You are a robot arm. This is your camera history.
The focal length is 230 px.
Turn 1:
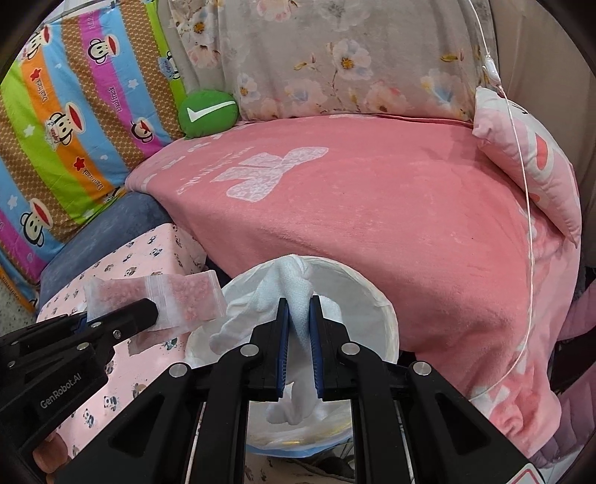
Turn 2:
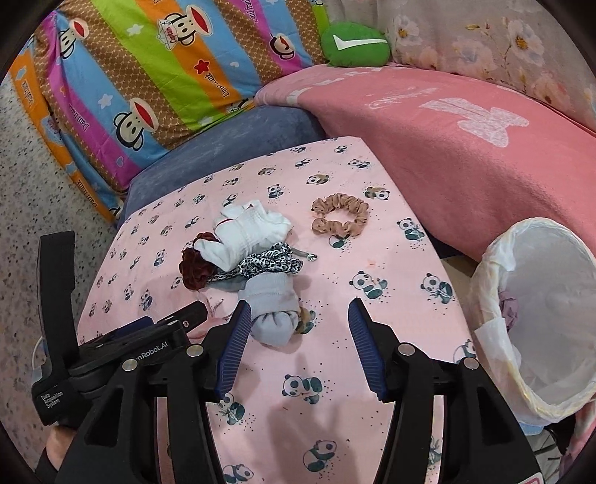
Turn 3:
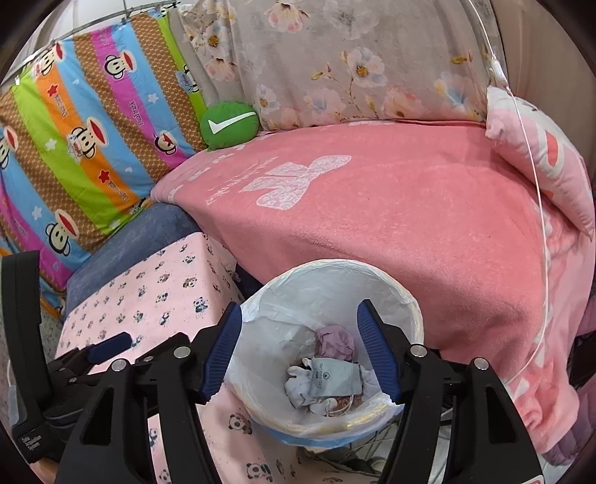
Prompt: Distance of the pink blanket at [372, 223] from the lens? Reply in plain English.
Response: The pink blanket at [372, 223] sits about 34.8 cm away.

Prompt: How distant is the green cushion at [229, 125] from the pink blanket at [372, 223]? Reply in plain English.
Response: approx 113.3 cm

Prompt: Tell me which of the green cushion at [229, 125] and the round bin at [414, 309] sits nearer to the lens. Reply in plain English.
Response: That would be the round bin.

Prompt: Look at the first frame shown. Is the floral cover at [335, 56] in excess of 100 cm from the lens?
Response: no

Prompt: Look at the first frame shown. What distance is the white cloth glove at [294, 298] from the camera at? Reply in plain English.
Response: Around 11.3 cm.

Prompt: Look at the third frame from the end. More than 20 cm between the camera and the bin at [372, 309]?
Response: yes

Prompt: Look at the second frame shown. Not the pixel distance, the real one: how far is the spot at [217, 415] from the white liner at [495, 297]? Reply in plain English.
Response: It's about 27.8 cm.

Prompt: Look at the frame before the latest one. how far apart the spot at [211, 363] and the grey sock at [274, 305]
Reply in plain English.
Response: Approximately 11.2 cm.

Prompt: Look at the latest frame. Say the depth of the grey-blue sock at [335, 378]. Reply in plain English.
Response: That's 35.7 cm.

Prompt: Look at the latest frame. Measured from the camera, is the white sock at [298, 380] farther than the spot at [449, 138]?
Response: no

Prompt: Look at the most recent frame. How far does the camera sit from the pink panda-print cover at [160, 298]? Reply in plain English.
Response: Approximately 41.4 cm.

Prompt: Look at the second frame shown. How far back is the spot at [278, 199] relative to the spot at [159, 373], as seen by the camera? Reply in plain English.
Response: The spot at [278, 199] is farther by 28.0 cm.

